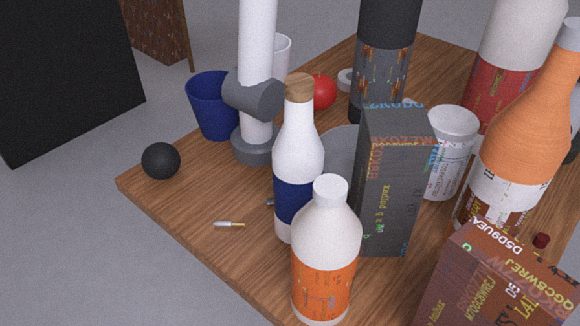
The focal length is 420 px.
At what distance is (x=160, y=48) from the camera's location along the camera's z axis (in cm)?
237.3

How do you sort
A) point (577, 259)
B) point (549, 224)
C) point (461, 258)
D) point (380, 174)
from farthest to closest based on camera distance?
point (577, 259), point (549, 224), point (380, 174), point (461, 258)

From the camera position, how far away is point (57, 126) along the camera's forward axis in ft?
6.124

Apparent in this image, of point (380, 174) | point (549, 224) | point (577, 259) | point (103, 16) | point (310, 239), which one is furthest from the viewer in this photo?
point (103, 16)

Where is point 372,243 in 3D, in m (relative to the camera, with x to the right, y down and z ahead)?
(0.101, 0.099, 0.514)

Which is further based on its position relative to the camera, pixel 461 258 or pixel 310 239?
pixel 310 239

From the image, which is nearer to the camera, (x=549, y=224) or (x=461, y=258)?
(x=461, y=258)

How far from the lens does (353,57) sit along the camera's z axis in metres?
0.904

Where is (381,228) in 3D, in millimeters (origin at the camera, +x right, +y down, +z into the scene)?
(108, 76, 493)

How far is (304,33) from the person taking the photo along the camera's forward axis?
273.7 centimetres

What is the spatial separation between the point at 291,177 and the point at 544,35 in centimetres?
37.4

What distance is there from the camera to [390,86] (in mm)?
658

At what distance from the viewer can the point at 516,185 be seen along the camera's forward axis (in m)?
0.424

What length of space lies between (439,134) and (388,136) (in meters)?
0.147

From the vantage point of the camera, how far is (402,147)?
407 millimetres

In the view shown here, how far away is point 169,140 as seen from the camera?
1953 mm

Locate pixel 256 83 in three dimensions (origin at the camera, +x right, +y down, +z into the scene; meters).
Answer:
(-0.046, -0.108, 0.573)

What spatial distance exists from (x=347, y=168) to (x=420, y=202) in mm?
196

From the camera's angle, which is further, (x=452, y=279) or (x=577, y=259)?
(x=577, y=259)

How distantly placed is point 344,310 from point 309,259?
115 mm

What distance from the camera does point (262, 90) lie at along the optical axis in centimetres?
56.6

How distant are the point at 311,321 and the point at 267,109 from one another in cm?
28.6

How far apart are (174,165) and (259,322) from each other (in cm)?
85.9
